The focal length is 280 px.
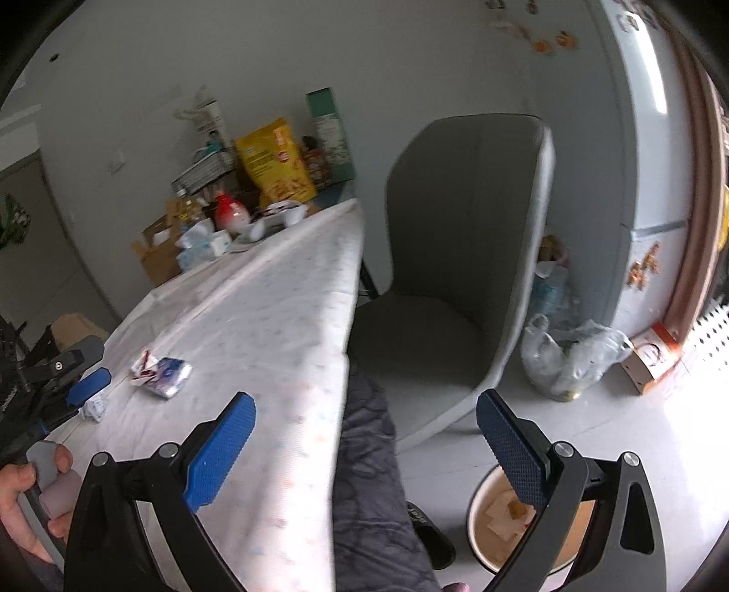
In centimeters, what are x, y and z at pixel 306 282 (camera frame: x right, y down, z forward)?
(-8.0, -4.2, 38.0)

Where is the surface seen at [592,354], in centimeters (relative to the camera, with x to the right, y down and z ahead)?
(70.1, 13.1, 64.3)

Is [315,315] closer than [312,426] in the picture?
No

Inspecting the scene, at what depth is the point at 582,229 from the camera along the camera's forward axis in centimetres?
71.5

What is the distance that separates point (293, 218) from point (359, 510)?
549 mm

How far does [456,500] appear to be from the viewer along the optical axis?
672 millimetres

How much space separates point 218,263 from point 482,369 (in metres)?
0.63

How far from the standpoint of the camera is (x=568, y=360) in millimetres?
714

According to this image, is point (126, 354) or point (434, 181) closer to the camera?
point (126, 354)

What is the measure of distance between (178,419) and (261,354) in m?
0.12

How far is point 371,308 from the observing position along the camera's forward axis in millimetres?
776

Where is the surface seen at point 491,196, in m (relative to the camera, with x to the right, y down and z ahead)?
(0.220, -0.201, 0.424)

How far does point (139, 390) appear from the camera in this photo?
303 millimetres

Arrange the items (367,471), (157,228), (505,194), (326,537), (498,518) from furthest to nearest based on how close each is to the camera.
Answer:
1. (157,228)
2. (498,518)
3. (505,194)
4. (367,471)
5. (326,537)

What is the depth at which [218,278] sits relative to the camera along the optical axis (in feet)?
1.55

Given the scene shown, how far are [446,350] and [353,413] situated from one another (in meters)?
0.27

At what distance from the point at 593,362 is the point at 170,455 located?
0.97 m

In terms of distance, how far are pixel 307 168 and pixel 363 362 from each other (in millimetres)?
635

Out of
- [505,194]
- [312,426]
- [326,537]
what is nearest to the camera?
[326,537]

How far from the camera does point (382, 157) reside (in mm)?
907

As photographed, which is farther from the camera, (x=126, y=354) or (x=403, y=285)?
(x=403, y=285)

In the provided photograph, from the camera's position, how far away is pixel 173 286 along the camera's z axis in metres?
0.58

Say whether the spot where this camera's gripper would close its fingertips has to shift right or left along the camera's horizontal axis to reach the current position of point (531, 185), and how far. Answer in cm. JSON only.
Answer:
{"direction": "right", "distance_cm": 22.8}

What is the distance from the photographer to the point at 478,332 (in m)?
0.59

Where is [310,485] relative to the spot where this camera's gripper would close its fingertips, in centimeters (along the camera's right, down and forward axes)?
(-4.2, 9.2, 4.8)

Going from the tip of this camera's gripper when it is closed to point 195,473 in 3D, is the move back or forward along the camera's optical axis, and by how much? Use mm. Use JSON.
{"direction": "back", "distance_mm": 72}

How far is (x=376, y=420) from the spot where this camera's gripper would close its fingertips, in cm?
30.4
